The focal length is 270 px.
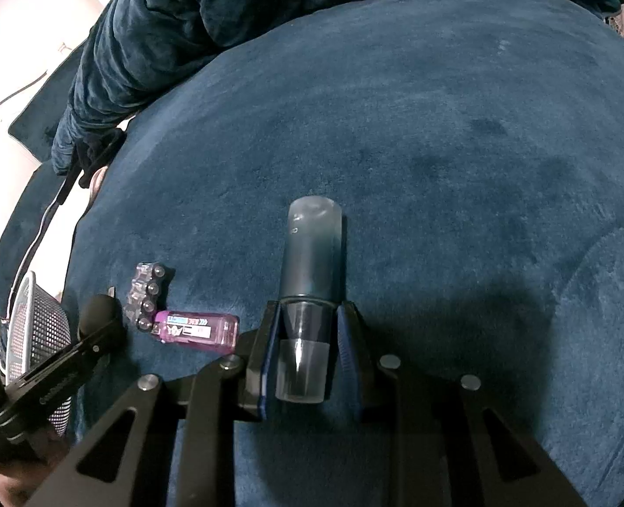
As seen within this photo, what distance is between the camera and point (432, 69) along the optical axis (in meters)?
0.168

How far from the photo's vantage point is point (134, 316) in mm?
162

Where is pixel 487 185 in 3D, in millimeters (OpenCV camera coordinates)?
(91, -35, 115)

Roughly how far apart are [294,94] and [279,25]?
0.320 metres

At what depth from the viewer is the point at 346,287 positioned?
4.97 inches

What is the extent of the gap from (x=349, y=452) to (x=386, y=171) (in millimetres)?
144

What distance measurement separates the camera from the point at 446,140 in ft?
0.445

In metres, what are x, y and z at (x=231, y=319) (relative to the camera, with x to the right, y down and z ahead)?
(-0.044, 0.036, 0.140)

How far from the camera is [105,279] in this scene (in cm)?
23.2

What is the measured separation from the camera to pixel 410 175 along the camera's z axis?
0.137 meters

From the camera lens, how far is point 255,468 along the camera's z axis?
103mm

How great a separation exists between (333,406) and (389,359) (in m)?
0.044

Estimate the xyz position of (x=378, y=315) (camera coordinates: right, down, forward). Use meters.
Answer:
(0.030, 0.027, 0.114)

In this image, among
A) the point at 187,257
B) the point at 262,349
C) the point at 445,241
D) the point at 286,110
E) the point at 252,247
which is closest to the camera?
the point at 262,349

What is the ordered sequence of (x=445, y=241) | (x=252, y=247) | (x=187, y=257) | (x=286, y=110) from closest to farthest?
(x=445, y=241) → (x=252, y=247) → (x=187, y=257) → (x=286, y=110)

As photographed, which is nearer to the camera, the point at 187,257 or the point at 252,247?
the point at 252,247

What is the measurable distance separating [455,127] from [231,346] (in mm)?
183

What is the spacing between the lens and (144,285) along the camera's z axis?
16.9 cm

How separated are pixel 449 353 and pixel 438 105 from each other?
155 millimetres

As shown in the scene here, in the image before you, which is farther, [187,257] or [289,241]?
[187,257]

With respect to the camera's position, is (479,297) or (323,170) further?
(323,170)

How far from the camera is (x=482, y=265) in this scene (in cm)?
10.3

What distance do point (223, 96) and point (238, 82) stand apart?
0.028 meters
